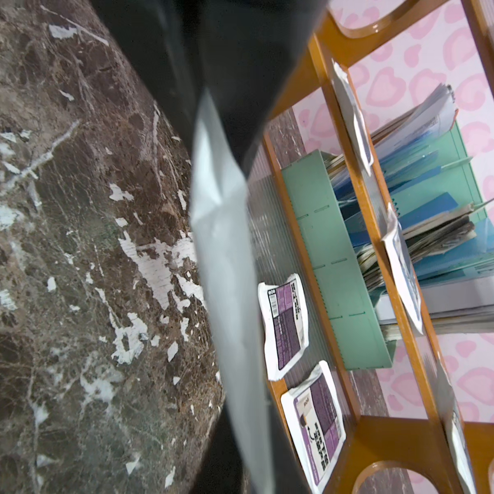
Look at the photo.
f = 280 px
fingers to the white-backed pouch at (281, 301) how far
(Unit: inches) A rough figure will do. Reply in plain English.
The white-backed pouch at (281, 301) lies roughly 9 in from the fingertips.
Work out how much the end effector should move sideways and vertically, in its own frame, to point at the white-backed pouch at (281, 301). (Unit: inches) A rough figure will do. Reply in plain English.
To center the white-backed pouch at (281, 301) on the tool axis, the gripper moves 1 in right and 4 in down.
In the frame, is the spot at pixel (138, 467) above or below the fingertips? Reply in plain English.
In the frame, the spot at pixel (138, 467) is below the fingertips.
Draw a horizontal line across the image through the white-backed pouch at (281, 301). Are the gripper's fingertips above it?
No.
